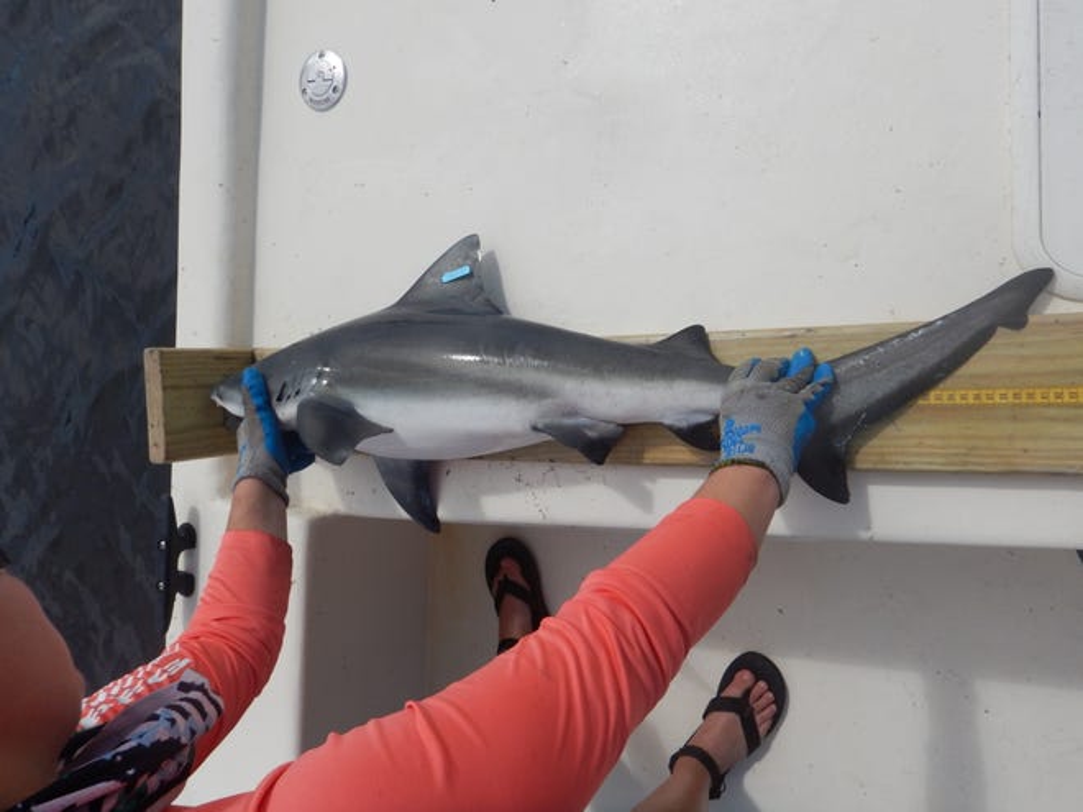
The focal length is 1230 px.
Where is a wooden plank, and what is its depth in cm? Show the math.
Location: (187, 402)
Opposite edges: (178, 461), (196, 350)
Apparent size = √((196 - 178)² + (461 - 350)²) = 112 px
Physical size ≈ 19.1 cm
Distance from the camera = focal length × physical size / apparent size = 1230 × 19.1 / 112 = 209.8 cm
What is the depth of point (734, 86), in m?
1.90
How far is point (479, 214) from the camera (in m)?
2.06
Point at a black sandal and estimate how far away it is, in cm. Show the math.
Location: (740, 711)
Opposite edges: (708, 796), (768, 660)
Apparent size = √((768 - 708)² + (796 - 660)²) = 149 px
Physical size ≈ 25.4 cm
Distance from the camera = focal length × physical size / apparent size = 1230 × 25.4 / 149 = 209.7 cm
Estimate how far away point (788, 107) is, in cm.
186.5
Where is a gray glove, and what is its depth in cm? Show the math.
Location: (772, 414)
Opposite edges: (747, 463), (803, 348)
Apparent size = √((803 - 747)² + (463 - 348)²) = 128 px
Physical size ≈ 17.2 cm
Distance from the camera = focal length × physical size / apparent size = 1230 × 17.2 / 128 = 165.3 cm
